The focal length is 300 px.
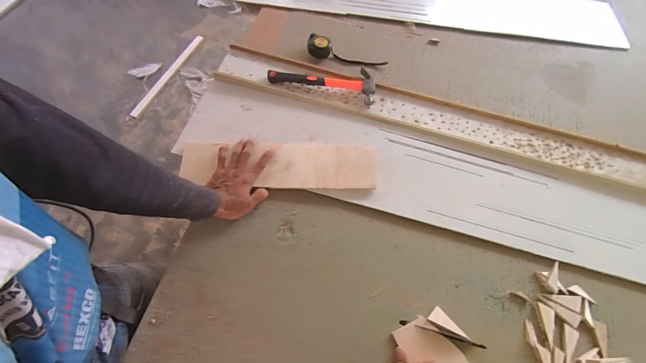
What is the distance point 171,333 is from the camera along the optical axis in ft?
1.67

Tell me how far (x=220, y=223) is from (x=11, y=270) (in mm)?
373

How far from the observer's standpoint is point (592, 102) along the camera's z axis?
0.80 m

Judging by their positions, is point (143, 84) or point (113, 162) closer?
point (113, 162)

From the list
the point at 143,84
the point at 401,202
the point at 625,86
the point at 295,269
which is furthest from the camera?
the point at 143,84

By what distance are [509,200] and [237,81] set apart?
684 mm

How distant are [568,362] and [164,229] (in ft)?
4.61

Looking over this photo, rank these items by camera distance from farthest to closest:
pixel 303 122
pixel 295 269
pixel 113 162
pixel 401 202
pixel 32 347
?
pixel 303 122
pixel 401 202
pixel 295 269
pixel 113 162
pixel 32 347

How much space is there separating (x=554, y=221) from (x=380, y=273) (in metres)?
0.40

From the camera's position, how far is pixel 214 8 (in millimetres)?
1985

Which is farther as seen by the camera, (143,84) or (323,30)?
(143,84)

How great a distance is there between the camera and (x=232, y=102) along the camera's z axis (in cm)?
71.6

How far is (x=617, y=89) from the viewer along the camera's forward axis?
0.82m

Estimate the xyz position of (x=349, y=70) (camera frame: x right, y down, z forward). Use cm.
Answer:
(6.8, -29.1, 78.5)

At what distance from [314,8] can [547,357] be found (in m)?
0.99

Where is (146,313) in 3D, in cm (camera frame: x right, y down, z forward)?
(-30.4, 22.8, 51.8)

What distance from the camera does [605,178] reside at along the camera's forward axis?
2.251 feet

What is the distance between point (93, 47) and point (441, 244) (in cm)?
212.9

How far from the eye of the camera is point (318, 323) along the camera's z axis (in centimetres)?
53.1

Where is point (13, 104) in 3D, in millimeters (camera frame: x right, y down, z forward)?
(-284, -70, 275)

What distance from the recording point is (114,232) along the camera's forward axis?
50.85 inches

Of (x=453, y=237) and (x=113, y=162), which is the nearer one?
(x=113, y=162)

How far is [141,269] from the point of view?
612 mm
